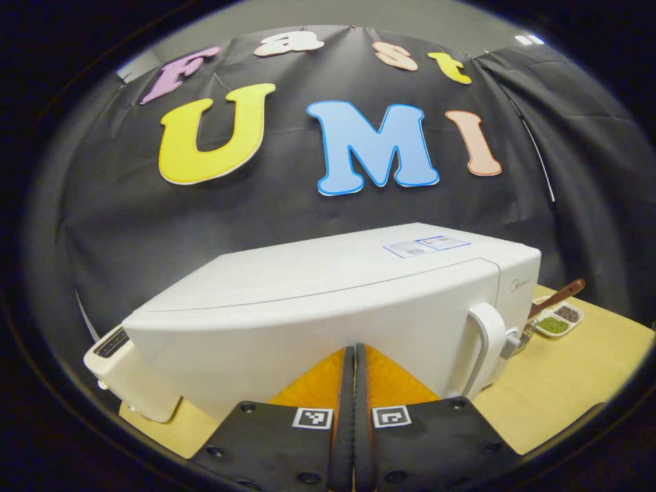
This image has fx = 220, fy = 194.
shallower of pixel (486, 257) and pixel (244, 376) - pixel (244, 376)
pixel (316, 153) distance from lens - 50 cm
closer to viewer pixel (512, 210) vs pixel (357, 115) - pixel (357, 115)
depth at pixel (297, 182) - 51 cm
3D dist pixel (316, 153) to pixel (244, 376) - 53 cm
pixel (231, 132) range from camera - 45 cm
